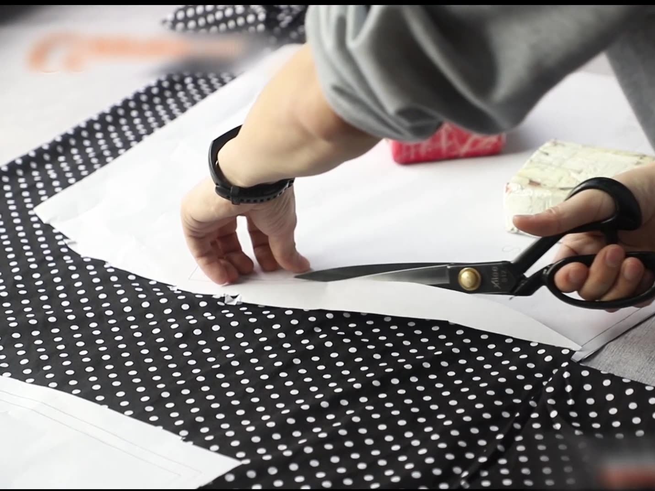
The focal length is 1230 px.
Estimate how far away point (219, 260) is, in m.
0.935
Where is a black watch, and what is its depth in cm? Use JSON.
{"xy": [241, 191], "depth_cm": 85.6}
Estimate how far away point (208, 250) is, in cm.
93.2
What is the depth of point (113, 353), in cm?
86.0
